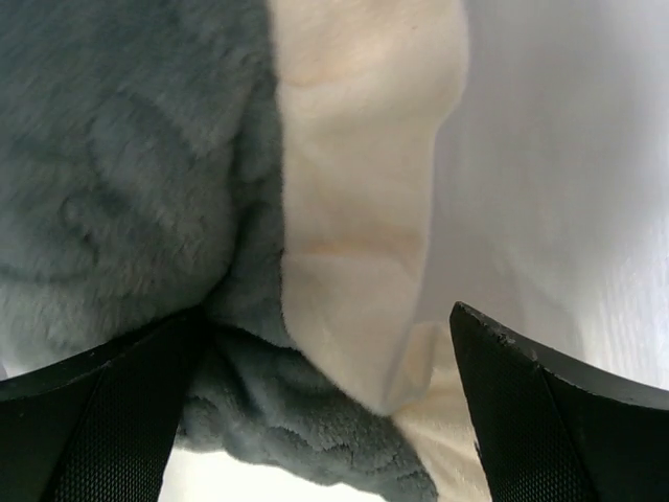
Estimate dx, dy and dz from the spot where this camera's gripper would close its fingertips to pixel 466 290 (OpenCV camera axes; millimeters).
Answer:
(61, -5, 28)

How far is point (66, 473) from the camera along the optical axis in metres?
0.074

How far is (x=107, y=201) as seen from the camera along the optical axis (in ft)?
0.329

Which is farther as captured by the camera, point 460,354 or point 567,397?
point 460,354

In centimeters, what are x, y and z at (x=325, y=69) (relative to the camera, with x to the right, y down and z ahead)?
(-0.3, -5.4, 11.8)

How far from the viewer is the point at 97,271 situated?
0.330 ft

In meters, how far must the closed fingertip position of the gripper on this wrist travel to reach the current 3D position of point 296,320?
0.020

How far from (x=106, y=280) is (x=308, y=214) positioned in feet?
0.199

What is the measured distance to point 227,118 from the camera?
10.7 cm

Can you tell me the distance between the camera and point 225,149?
0.361ft

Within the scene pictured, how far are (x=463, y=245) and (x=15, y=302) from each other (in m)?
0.150

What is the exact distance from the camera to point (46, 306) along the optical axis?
0.099 m

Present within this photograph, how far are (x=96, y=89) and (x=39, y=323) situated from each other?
5.9cm

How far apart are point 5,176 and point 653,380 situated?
22.0cm

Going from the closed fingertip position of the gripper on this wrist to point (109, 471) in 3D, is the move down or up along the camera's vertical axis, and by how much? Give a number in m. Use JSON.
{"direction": "down", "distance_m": 0.027}

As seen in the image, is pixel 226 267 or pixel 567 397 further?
pixel 226 267

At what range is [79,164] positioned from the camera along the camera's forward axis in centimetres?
9.9

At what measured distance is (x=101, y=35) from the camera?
0.316 feet

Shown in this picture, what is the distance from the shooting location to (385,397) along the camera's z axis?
0.135 metres

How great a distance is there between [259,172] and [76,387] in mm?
72

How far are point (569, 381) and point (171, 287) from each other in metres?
0.098

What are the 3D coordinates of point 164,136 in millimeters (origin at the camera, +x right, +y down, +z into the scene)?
(-42, -29, 102)

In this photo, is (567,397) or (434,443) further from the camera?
(434,443)

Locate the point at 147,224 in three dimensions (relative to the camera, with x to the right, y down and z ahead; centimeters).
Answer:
(-4.7, -0.8, 10.3)

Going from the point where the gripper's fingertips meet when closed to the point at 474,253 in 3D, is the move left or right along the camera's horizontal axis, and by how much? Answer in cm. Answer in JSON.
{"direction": "right", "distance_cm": 6.2}
